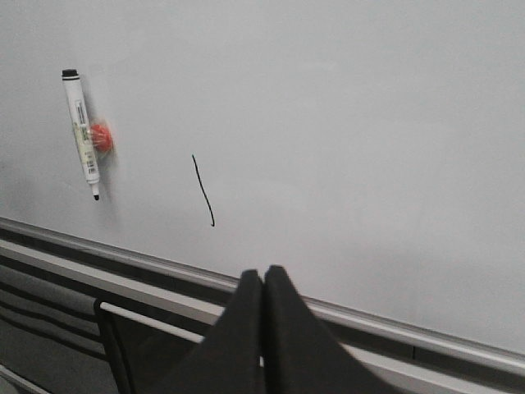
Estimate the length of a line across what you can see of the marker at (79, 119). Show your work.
True span ≈ 13.5 cm
Edges: (69, 69), (96, 200)
Span in pixels = √((96 − 69)² + (200 − 69)²) = 134 px
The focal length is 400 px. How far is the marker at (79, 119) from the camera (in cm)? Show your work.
Depth = focal length × true span / span in pixels = 400 × 13.5 / 134 = 40.3 cm
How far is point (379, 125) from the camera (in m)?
0.287
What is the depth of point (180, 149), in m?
0.383
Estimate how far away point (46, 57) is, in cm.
41.7
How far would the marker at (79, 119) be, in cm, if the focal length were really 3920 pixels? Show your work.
Depth = focal length × true span / span in pixels = 3920 × 13.5 / 134 = 394.9 cm
